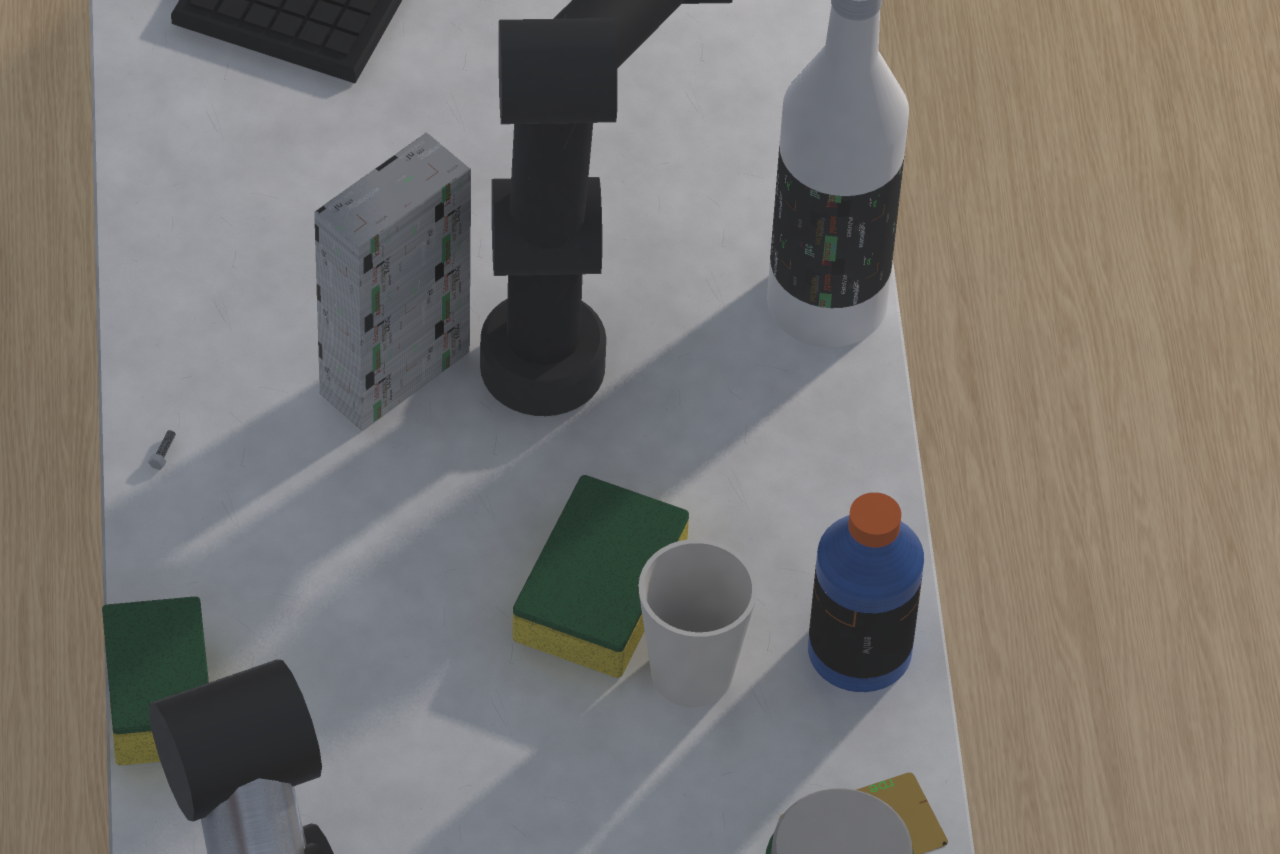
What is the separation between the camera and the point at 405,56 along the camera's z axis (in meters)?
3.410

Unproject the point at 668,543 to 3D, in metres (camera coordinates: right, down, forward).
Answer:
(0.017, 0.070, 3.144)

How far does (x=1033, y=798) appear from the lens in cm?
415.3

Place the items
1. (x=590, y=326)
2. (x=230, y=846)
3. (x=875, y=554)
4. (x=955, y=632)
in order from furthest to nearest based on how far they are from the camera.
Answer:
(x=955, y=632) → (x=590, y=326) → (x=875, y=554) → (x=230, y=846)

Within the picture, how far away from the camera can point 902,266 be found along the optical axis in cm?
446.8

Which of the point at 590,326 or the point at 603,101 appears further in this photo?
the point at 590,326

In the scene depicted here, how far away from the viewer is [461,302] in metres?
3.219

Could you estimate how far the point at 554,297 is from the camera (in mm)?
3168

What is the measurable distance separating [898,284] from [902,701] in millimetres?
1364

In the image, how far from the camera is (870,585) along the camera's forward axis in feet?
9.990

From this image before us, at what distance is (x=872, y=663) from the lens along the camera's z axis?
3.102 meters

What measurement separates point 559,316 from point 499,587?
16.9cm

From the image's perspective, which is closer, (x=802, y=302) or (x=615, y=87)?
(x=615, y=87)

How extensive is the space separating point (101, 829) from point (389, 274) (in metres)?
1.094

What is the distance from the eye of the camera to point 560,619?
310.9cm

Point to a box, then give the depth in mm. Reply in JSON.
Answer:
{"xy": [393, 280], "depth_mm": 3138}

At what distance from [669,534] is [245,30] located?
0.491m

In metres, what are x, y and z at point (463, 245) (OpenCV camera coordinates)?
(-0.107, -0.110, 3.175)
